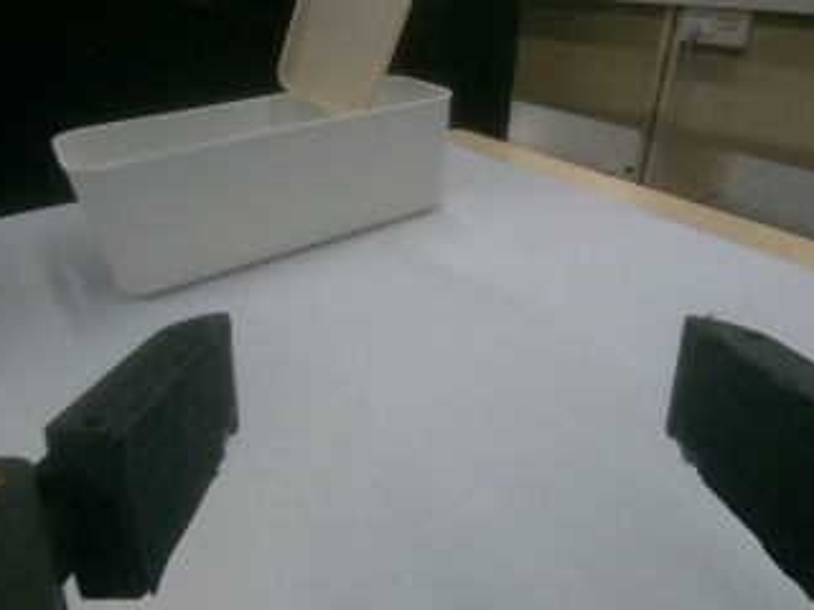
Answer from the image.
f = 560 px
The true length of the bin at 255,191, not its pixel size, is 0.254 m.
Going straight from the case at 342,49 to the bin at 255,191 covers 0.126 m.
The camera is separated from the bin at 255,191 by 0.368 m.
